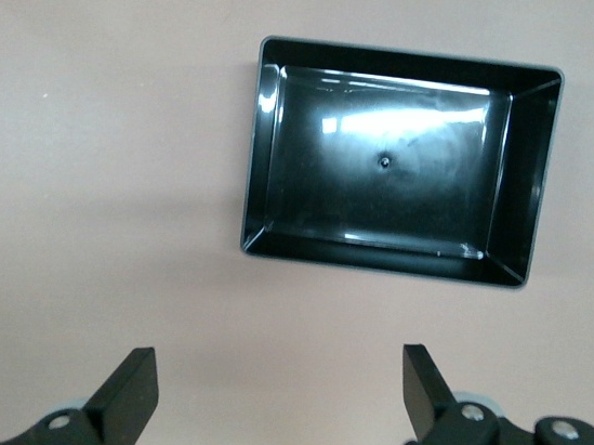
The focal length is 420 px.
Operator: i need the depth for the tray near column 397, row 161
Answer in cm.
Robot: ~54.4 cm
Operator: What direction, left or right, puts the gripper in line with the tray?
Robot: Right
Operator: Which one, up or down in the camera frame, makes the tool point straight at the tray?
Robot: Up
